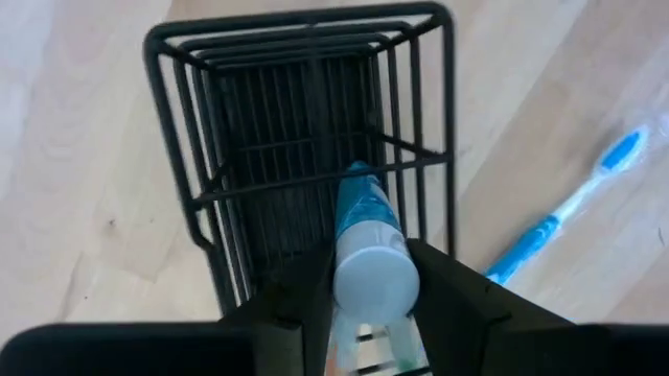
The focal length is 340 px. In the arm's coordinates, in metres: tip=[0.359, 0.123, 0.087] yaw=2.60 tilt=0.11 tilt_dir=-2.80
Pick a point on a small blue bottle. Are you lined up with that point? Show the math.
Small blue bottle: pixel (368, 245)
Where the gripper would land: (368, 250)
Offset right in the picture ≈ -0.004 m
Offset up in the picture ≈ 0.013 m
Picture right, in the arm's axes = (cos(yaw), sin(yaw)) = (cos(2.60), sin(2.60)) = (-0.857, 0.516)
Picture up, in the arm's axes = (-sin(yaw), cos(yaw)) = (-0.516, -0.857)
Move = offset right × picture right + offset up × picture up = -0.004 × (-0.857, 0.516) + 0.013 × (-0.516, -0.857) = (-0.003, -0.013) m
Goal = tip + move = (0.359, 0.123) + (-0.003, -0.013) = (0.356, 0.110) m
Distance to move = √((-0.003)² + (-0.013)²) = 0.013 m
Lined up (within 0.02 m)? 0.013 < 0.02, so yes
